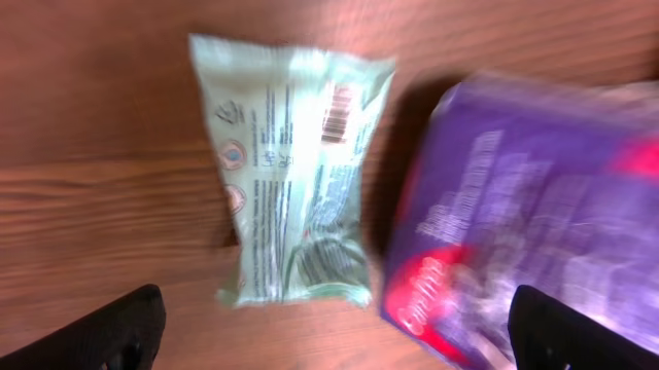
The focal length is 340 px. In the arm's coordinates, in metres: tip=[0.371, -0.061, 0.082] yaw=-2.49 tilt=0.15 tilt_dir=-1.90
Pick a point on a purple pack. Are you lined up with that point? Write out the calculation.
Purple pack: at (529, 204)
Going straight down, the gripper lands at: (312, 212)
Offset right in the picture ≈ 0.072 m
Offset up in the picture ≈ 0.020 m
Picture right, in the arm's axes = (cos(yaw), sin(yaw)) = (cos(-2.49), sin(-2.49)) = (-0.795, -0.606)
Picture up, in the arm's axes = (-sin(yaw), cos(yaw)) = (0.606, -0.795)
Move = offset right × picture right + offset up × picture up = 0.072 × (-0.795, -0.606) + 0.020 × (0.606, -0.795) = (-0.045, -0.060) m
Goal = tip + move = (0.371, -0.061) + (-0.045, -0.060) = (0.326, -0.121) m
Length of the move = √((-0.045)² + (-0.060)²) = 0.075 m
Lined up (within 0.02 m)? 0.075 ≥ 0.02, so no
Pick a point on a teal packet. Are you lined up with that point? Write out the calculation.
Teal packet: at (296, 98)
Going straight down, the gripper lands at: (312, 212)
Offset right in the picture ≈ -0.005 m
Offset up in the picture ≈ 0.049 m
Picture right, in the arm's axes = (cos(yaw), sin(yaw)) = (cos(-2.49), sin(-2.49)) = (-0.795, -0.606)
Picture up, in the arm's axes = (-sin(yaw), cos(yaw)) = (0.606, -0.795)
Move = offset right × picture right + offset up × picture up = -0.005 × (-0.795, -0.606) + 0.049 × (0.606, -0.795) = (0.034, -0.036) m
Goal = tip + move = (0.371, -0.061) + (0.034, -0.036) = (0.405, -0.097) m
Length of the move = √(0.034² + (-0.036)²) = 0.050 m
Lined up (within 0.02 m)? 0.050 ≥ 0.02, so no
